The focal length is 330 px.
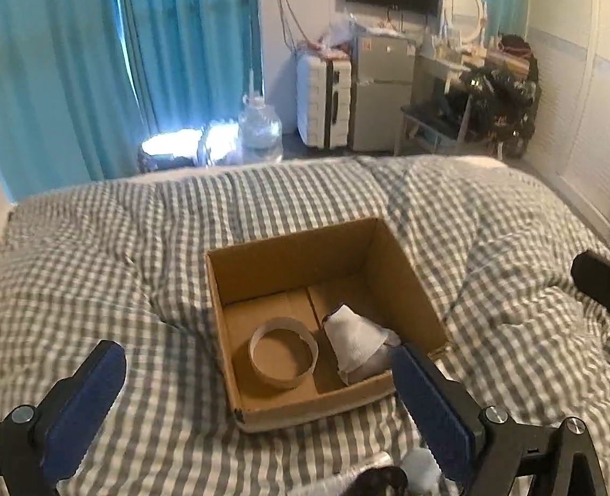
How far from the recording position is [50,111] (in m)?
0.93

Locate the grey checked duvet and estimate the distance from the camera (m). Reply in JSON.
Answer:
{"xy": [109, 259], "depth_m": 0.455}

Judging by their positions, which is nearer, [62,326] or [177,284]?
[62,326]

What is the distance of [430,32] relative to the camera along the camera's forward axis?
1981 millimetres

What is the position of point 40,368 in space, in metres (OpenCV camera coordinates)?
(-0.290, 0.137, 0.265)

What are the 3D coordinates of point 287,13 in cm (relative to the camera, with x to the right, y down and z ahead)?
(-5.8, -155.9, 182.3)

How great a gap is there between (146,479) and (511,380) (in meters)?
0.38

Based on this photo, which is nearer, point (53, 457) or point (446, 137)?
point (53, 457)

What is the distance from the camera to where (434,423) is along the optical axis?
79mm

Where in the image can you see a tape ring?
(282, 352)

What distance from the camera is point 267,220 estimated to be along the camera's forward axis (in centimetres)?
53.6

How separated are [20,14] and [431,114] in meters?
2.04

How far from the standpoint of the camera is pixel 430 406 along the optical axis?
83mm

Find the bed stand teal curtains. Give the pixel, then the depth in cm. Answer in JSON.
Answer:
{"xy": [82, 16], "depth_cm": 106.9}

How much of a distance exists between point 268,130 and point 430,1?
5.393 ft

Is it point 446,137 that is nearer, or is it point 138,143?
point 446,137

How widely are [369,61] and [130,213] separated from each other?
5.888 ft

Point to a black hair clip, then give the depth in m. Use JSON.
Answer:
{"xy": [379, 491], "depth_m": 0.240}

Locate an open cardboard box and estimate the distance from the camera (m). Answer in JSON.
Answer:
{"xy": [271, 253], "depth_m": 0.395}

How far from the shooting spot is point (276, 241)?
38.5 cm

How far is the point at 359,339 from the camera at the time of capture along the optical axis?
0.36 meters

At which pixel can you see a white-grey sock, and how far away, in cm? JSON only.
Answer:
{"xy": [354, 340], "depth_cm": 36.0}

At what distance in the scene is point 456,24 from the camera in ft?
6.26
